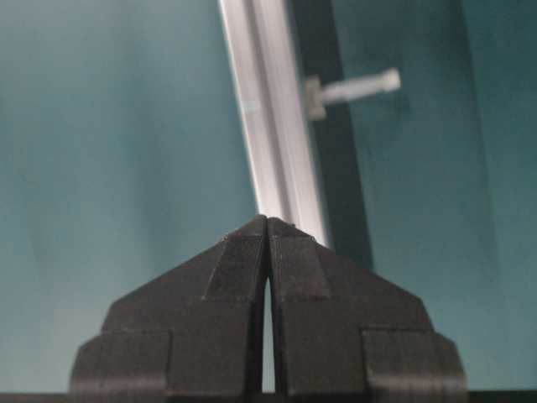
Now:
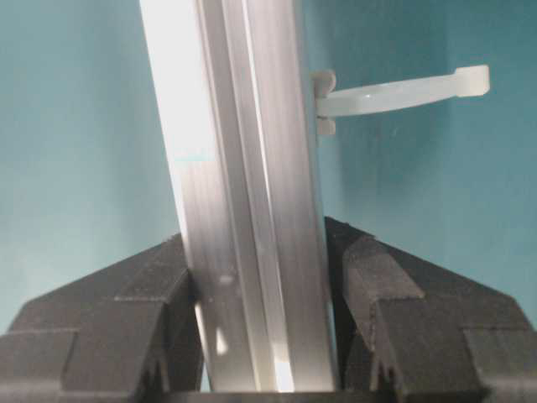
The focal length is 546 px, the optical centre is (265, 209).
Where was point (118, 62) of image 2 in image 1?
[136, 116]
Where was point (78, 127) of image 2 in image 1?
[102, 176]
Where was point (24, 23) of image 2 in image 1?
[58, 90]
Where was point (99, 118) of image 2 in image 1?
[120, 167]
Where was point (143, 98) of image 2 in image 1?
[157, 146]
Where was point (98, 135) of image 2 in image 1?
[119, 183]
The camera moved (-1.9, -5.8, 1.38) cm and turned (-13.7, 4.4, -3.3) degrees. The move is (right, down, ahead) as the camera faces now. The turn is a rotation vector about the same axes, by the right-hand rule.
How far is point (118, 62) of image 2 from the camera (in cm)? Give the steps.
Same point in image 1: (136, 116)
Lens distortion: small
Corrected for the turn = (136, 116) rotated by (13.7, -4.4, 3.3) degrees = (89, -40)
Disparity in y = -40 - 62 = -102 px
Pixels from centre = -40 - 209 = -249 px
Depth = (focal length · move down - pixels from centre · move ahead) / disparity = (546 · (-5.8) - (-249) · 1.38) / (-102) = (-3166.8 - (-343.62)) / (-102) = -2823.18 / (-102) = 27.7 cm
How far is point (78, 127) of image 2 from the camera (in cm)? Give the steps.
Same point in image 1: (102, 176)
Lens distortion: small
Corrected for the turn = (102, 176) rotated by (13.7, -4.4, 3.3) degrees = (52, 26)
Disparity in y = 26 - 127 = -101 px
Pixels from centre = 26 - 209 = -183 px
Depth = (focal length · move down - pixels from centre · move ahead) / disparity = (546 · (-5.8) - (-183) · 1.38) / (-101) = (-3166.8 - (-252.54)) / (-101) = -2914.26 / (-101) = 28.9 cm
